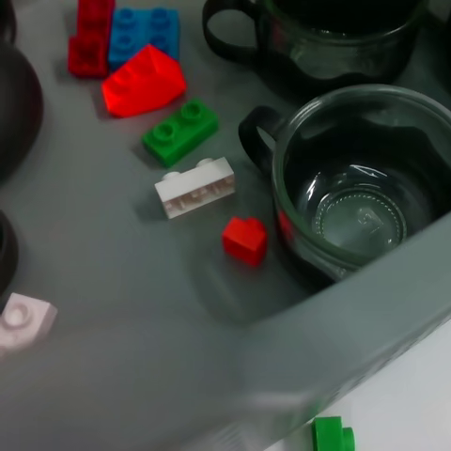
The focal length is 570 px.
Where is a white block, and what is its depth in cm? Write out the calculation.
Location: (195, 186)
Edge pixels: (161, 200), (233, 170)
Size in the image = sqrt((233 - 161)^2 + (200 - 170)^2) = 78 px
True size ≈ 3.2 cm
Depth = focal length * true size / size in the image = 570 * 3.2 / 78 = 23.4 cm
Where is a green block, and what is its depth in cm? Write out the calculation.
Location: (180, 132)
Edge pixels: (153, 153), (210, 110)
Size in the image = sqrt((210 - 153)^2 + (153 - 110)^2) = 71 px
True size ≈ 3.2 cm
Depth = focal length * true size / size in the image = 570 * 3.2 / 71 = 25.7 cm
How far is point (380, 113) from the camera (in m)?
0.224
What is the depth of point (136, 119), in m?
0.267
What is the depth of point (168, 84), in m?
0.257
